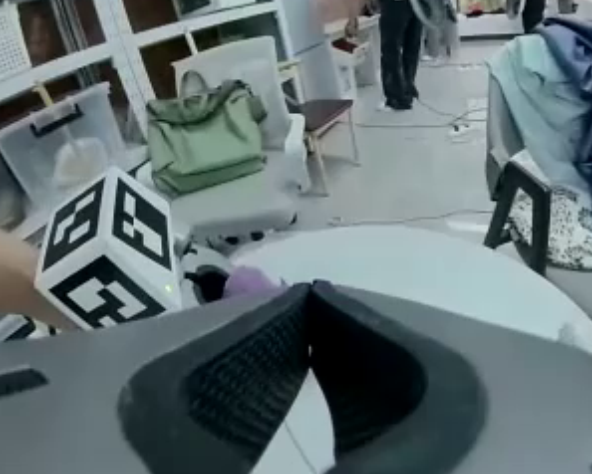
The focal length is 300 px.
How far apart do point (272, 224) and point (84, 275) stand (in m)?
0.828

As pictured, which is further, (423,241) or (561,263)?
(561,263)

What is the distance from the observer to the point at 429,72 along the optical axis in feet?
9.202

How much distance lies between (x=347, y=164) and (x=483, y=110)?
1.209 metres

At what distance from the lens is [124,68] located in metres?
0.928

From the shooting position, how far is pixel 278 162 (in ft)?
3.646

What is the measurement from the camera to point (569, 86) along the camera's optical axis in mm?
474

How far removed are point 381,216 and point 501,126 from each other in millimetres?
887

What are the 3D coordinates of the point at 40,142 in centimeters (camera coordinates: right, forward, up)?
(-81.5, 77.3, 23.5)

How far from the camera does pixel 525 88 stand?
1.800 feet

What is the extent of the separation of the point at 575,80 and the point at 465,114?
175.2 cm

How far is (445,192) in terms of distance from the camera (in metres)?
1.419

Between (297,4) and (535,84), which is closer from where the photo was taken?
(535,84)

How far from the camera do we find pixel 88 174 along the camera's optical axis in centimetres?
97.7

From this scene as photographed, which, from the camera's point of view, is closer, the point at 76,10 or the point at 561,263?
the point at 561,263

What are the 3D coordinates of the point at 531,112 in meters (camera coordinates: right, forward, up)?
(0.589, 0.578, 0.269)

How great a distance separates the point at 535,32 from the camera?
0.512 m
